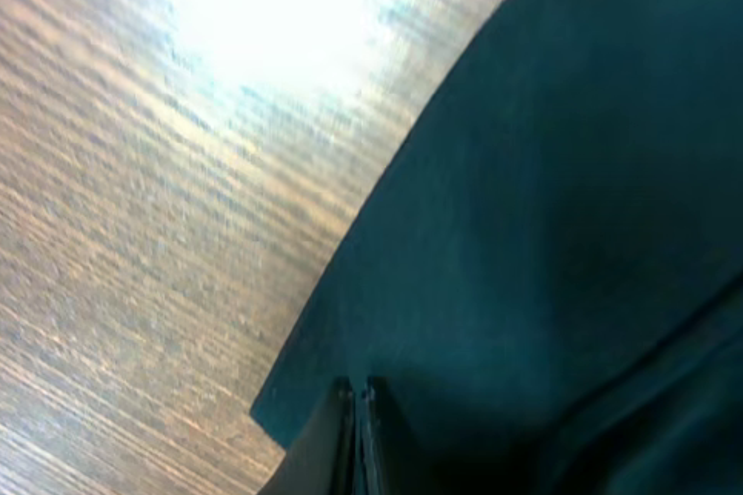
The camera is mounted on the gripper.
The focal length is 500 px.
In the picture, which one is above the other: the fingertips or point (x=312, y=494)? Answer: the fingertips
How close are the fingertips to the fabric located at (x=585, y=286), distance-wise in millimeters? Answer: 50 millimeters
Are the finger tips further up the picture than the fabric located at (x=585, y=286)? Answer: no
